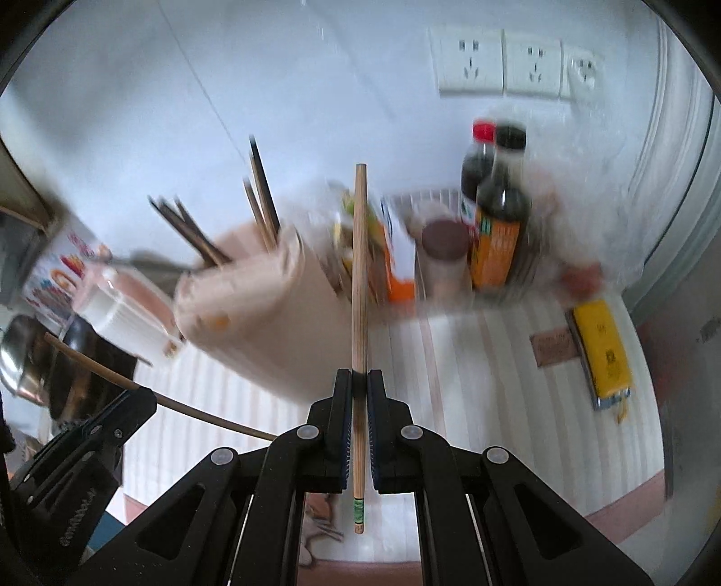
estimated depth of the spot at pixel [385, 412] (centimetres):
8.8
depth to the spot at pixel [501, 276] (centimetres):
33.5
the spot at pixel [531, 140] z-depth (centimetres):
28.6
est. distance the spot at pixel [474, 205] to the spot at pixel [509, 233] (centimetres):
7.8
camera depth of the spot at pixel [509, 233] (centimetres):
27.3
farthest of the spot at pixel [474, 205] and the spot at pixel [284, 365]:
spot at pixel [474, 205]
